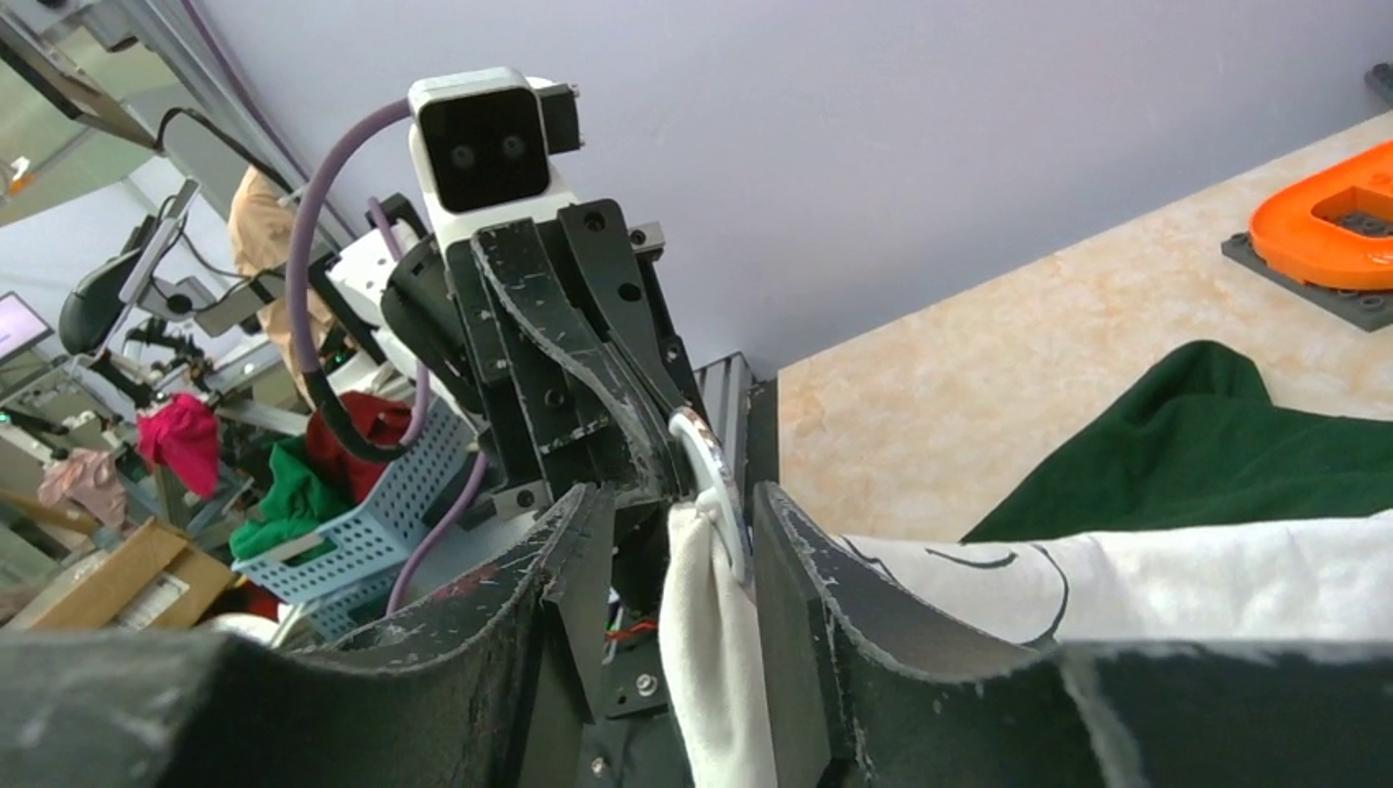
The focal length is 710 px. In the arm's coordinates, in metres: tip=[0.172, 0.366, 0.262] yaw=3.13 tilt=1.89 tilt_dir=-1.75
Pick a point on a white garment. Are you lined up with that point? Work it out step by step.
White garment: at (708, 631)
Where the gripper would land if it went straight down: (702, 533)
Gap right in the picture ~ -0.006 m
Gap up in the picture ~ -0.013 m
Picture right, in the arm's axes = (cos(yaw), sin(yaw)) = (cos(3.13), sin(3.13)) = (-1.000, 0.012)
Picture up, in the arm's axes = (-sin(yaw), cos(yaw)) = (-0.012, -1.000)
Move = gap right * picture right + gap up * picture up = -0.006 * (-1.000, 0.012) + (-0.013) * (-0.012, -1.000) = (0.006, 0.013) m
Target = tip + move = (0.172, 0.366) + (0.006, 0.013) = (0.178, 0.379) m
Distance to move = sqrt(0.006**2 + 0.013**2) = 0.014 m
Lined up (within 0.02 m)? 0.014 < 0.02, so yes
